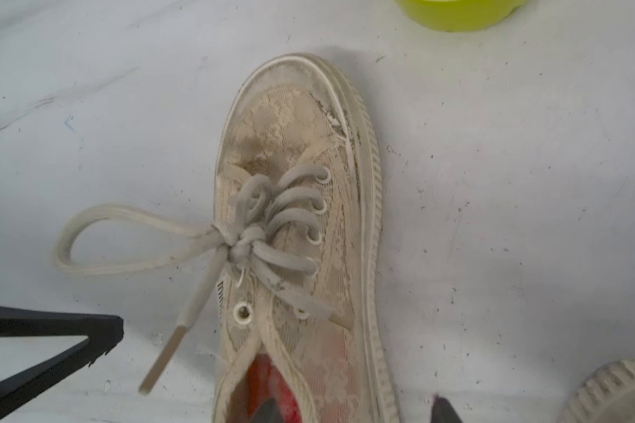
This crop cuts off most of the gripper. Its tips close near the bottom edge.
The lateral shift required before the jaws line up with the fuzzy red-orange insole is 1.6 in left.
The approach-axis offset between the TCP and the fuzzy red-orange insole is 2.1 in.
